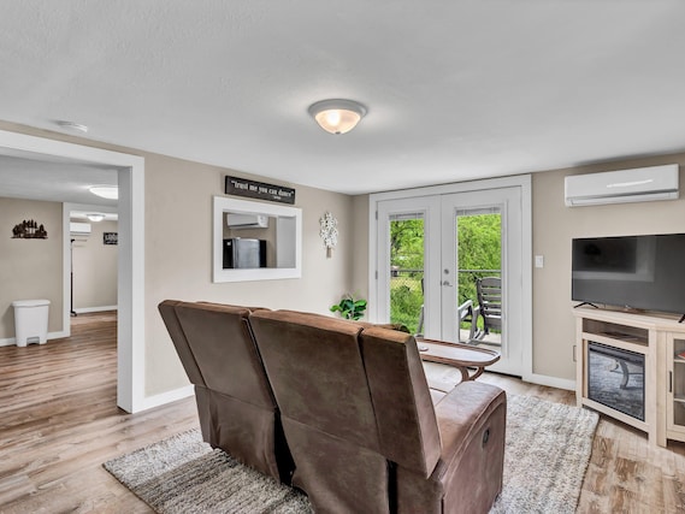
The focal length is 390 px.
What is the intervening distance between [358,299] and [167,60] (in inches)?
165

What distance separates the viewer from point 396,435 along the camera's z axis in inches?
57.5

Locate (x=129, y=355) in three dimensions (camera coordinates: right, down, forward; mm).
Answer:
(-1768, 818, 3188)

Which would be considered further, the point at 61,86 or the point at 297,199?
the point at 297,199

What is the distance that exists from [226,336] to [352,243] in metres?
3.77

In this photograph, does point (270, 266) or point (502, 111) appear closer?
point (502, 111)

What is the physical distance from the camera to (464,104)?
2260 millimetres

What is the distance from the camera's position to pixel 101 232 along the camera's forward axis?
8.92 metres

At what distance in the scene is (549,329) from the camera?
3976mm

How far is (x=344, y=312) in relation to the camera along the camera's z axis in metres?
5.16

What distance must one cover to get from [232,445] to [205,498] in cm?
32

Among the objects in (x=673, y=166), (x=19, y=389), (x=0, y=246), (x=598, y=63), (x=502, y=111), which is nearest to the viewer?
(x=598, y=63)

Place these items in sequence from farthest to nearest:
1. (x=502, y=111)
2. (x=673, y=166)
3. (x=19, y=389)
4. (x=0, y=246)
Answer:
(x=0, y=246) → (x=19, y=389) → (x=673, y=166) → (x=502, y=111)

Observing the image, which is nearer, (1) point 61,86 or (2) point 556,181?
(1) point 61,86

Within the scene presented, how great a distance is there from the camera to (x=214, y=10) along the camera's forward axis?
138 cm

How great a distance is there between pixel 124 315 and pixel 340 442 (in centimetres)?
239

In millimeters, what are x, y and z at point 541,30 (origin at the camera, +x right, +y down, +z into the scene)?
(769, -877, 1513)

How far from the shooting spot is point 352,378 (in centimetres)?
150

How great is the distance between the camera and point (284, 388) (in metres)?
1.80

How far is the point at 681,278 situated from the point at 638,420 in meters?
1.09

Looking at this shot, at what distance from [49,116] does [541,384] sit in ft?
15.5

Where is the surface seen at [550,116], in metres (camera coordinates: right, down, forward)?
(1.31, -0.88, 2.45)

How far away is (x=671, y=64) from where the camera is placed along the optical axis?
179cm
